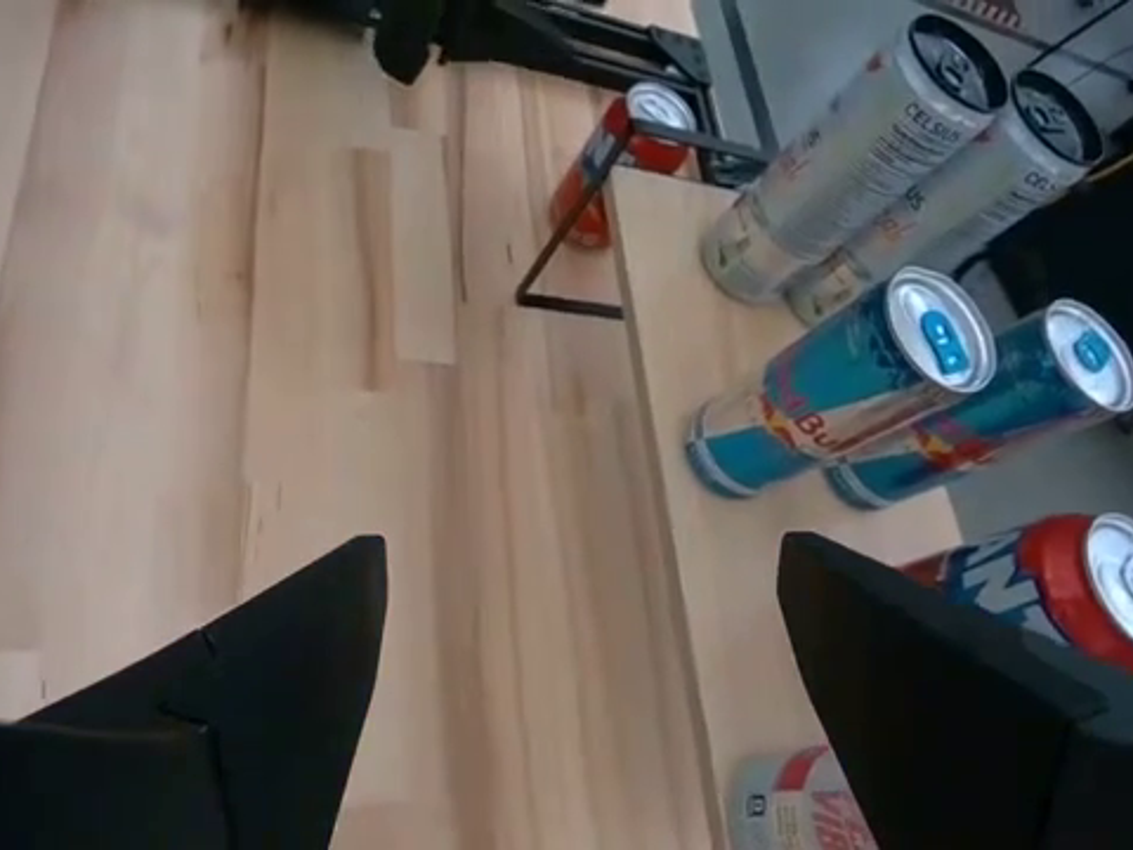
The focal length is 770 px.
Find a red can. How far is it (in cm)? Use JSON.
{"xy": [650, 93], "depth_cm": 53.0}
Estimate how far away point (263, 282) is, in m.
0.498
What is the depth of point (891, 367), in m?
0.280
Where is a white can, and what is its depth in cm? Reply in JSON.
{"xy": [796, 813], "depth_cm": 27.9}
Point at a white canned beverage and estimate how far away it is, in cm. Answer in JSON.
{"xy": [928, 93], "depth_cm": 31.7}
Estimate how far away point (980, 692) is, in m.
0.067
